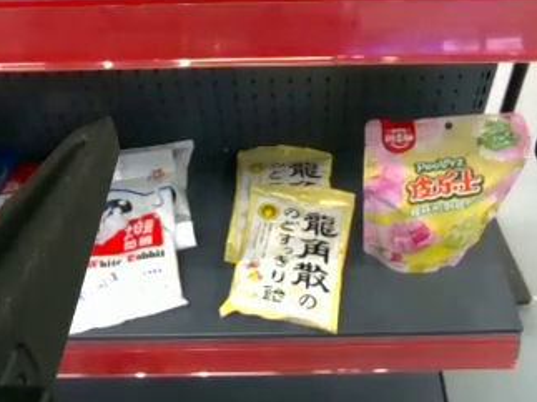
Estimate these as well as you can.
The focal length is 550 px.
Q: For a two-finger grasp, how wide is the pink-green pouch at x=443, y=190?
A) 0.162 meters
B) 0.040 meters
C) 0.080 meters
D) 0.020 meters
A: A
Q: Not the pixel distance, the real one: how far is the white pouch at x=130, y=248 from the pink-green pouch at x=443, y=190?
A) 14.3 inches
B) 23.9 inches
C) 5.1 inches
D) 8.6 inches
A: A
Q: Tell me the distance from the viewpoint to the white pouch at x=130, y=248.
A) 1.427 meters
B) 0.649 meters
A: B
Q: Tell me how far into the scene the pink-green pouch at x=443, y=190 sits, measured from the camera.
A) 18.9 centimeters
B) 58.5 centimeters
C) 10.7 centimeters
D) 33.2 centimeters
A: B
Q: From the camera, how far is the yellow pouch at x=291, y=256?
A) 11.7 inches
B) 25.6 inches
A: B
